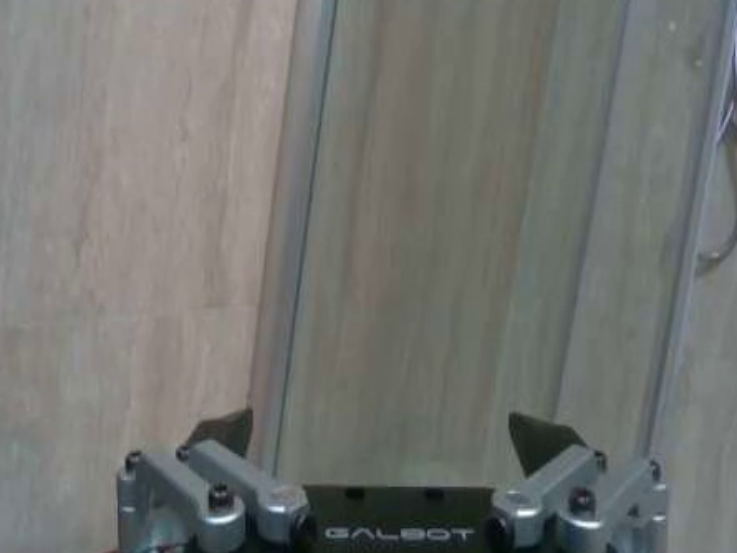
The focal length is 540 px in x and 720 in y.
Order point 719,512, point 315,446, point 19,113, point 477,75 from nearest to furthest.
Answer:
1. point 19,113
2. point 477,75
3. point 315,446
4. point 719,512

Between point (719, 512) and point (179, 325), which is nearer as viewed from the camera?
point (179, 325)

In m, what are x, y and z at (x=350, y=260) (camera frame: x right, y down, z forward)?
(-0.026, -0.016, 0.709)

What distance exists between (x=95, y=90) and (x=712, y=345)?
111.7 cm

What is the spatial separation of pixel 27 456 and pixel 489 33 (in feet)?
1.929

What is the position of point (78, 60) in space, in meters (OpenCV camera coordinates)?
(-0.264, -0.147, 0.474)

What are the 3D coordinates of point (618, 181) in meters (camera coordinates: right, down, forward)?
(0.230, -0.066, 0.501)

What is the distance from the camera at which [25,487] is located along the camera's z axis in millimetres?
507

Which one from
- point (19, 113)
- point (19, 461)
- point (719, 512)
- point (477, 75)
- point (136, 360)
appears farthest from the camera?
point (719, 512)

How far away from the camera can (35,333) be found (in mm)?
489

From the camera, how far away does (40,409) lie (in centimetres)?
50.5

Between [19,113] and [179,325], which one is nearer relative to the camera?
[19,113]

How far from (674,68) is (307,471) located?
532mm

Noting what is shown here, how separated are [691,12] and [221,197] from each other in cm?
48.6

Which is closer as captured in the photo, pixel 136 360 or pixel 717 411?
pixel 136 360

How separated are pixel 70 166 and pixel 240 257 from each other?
0.209 meters

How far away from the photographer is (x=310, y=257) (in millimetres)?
689

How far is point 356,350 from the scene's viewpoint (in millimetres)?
710

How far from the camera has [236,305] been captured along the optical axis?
65.2 cm

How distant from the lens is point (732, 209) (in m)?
1.051

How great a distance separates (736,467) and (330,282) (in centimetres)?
86.4

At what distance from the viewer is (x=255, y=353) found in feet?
2.274

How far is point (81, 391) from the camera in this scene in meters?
0.531
